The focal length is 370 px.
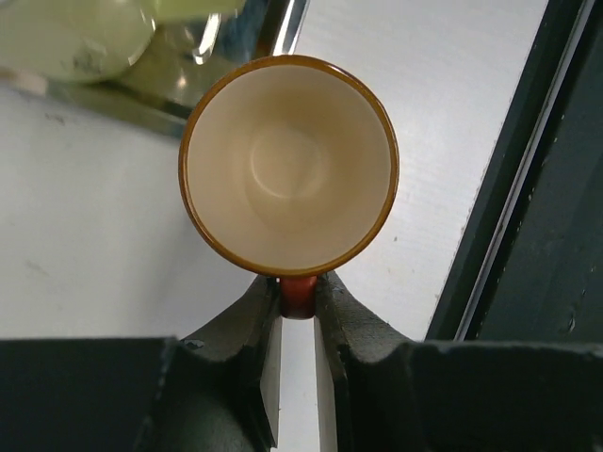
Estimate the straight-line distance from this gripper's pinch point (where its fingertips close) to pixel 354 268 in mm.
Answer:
76

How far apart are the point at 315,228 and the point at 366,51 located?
12.9 centimetres

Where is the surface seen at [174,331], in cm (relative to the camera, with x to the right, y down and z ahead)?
(-7.3, 5.6, 20.7)

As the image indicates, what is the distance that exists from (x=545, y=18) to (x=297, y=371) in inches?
10.13

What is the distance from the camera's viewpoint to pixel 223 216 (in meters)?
0.117

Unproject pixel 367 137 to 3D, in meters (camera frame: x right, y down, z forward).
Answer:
(0.020, -0.029, 0.114)

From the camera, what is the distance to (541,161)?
23.2 centimetres

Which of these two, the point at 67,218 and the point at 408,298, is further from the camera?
the point at 408,298

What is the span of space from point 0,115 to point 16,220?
52 millimetres

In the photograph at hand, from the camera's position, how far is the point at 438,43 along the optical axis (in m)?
0.208

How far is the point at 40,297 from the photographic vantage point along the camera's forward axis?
0.193m

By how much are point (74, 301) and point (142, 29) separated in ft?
0.463

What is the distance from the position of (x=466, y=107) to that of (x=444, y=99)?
0.015 meters

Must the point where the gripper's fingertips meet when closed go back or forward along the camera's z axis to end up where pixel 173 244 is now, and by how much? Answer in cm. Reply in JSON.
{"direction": "forward", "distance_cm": 5.1}

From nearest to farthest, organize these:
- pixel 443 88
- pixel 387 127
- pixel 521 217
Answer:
pixel 387 127, pixel 443 88, pixel 521 217

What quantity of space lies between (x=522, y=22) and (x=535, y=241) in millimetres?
134

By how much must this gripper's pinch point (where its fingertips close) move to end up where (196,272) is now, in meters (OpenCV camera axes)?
(-0.058, 0.005, 0.055)

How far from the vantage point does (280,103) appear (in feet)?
0.368

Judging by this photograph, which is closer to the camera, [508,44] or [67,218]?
[67,218]

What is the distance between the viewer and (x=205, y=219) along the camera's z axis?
0.113m

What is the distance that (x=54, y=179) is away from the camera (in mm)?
186

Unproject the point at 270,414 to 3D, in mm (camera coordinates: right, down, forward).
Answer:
(-8, 45, 89)

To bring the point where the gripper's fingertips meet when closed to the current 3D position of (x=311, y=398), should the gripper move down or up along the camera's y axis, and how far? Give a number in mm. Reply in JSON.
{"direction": "down", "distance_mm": 86}

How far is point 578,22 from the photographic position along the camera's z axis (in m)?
0.224

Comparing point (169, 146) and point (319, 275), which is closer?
point (319, 275)

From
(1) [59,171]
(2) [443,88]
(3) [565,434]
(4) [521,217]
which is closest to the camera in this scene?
(3) [565,434]

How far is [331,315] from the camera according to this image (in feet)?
0.302
